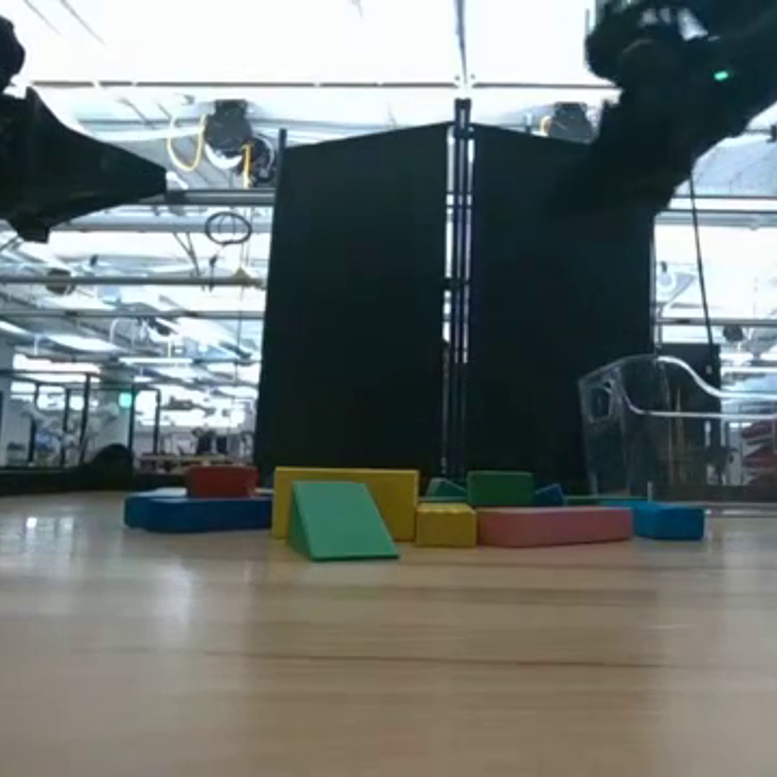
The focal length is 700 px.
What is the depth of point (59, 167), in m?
0.404
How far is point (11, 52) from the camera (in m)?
0.429
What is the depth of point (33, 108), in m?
0.388
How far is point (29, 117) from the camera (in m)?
0.381
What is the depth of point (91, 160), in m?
0.411
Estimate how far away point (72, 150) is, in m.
0.408
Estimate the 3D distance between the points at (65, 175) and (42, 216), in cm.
4.8
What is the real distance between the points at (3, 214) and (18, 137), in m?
0.104
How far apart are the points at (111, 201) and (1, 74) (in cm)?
9.5
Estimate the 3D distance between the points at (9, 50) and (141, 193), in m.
0.108
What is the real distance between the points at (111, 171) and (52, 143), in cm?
3.2
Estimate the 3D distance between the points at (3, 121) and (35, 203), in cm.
7.0
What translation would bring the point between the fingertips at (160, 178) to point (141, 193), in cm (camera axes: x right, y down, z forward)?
-1.3, 0.9, 0.2
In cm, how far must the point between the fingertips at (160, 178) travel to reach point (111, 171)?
3.3
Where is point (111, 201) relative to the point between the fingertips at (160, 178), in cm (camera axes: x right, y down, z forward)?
-3.0, 1.5, -0.2
